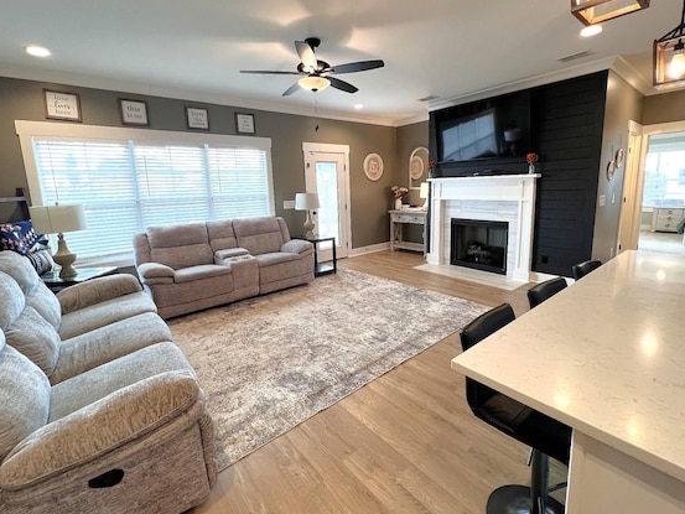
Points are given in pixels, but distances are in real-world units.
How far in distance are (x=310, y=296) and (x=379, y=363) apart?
1792 mm

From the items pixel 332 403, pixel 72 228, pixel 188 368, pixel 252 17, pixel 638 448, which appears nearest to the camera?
pixel 638 448

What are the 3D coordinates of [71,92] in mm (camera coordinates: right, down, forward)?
(-2923, -1772, 3679)

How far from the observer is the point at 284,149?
5.43 meters

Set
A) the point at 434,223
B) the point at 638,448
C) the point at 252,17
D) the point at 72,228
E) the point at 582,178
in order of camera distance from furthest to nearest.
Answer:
the point at 434,223
the point at 582,178
the point at 72,228
the point at 252,17
the point at 638,448

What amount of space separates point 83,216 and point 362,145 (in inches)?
184

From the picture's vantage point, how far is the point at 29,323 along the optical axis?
70.6 inches

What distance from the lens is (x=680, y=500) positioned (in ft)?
2.18

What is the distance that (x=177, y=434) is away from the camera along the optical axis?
132 centimetres

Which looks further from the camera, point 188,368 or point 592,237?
point 592,237

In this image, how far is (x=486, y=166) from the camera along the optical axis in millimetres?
4992

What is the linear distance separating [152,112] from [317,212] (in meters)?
2.85

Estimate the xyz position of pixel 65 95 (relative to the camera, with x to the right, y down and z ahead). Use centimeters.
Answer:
(-296, -172, 365)

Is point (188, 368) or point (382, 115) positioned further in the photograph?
point (382, 115)

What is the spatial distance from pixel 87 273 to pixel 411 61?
12.9 ft

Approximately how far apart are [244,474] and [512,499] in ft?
4.01

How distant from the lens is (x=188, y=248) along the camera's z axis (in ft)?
13.7

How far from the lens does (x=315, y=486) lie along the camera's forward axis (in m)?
1.59

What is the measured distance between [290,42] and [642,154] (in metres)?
5.50

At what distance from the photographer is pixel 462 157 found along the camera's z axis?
5.12 m

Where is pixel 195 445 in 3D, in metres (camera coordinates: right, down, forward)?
(-0.61, 0.77, 1.39)

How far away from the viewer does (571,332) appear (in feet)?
3.75

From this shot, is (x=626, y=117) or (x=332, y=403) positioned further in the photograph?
(x=626, y=117)
